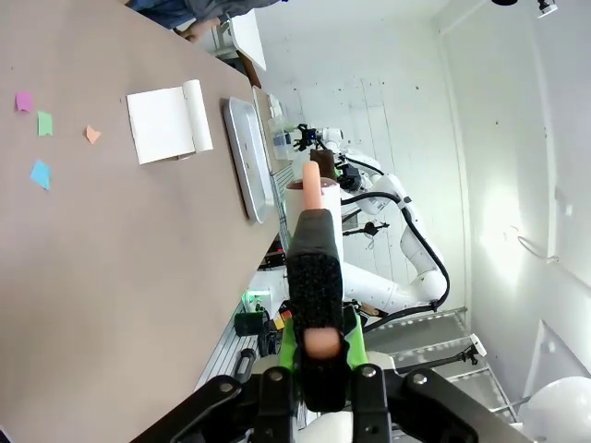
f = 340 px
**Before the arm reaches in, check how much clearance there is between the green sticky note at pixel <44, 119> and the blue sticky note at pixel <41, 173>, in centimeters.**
Approximately 2.6cm

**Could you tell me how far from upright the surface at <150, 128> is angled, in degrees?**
Approximately 42°

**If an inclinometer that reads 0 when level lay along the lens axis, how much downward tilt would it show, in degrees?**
Approximately 9°

